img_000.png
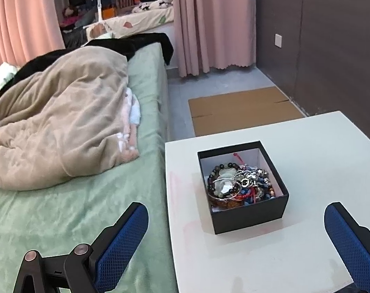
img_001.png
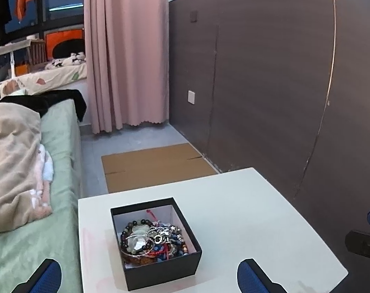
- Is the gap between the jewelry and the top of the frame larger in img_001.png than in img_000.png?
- yes
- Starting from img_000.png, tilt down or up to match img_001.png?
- up
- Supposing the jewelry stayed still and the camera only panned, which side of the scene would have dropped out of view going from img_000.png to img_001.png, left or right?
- left
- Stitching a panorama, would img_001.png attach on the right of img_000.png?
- yes
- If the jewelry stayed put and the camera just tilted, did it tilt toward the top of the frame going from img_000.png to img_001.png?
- yes
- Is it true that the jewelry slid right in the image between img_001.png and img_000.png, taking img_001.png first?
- yes
